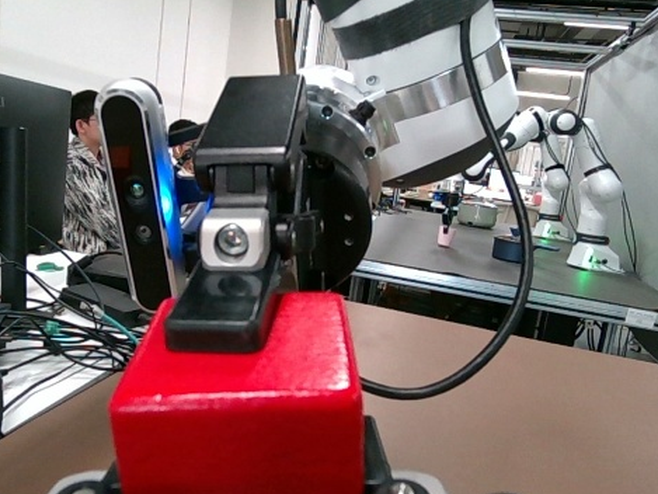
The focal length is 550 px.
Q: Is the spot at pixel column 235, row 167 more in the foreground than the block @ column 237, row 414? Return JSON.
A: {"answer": false}
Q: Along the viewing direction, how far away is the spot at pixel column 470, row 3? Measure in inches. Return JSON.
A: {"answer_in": 11.7}
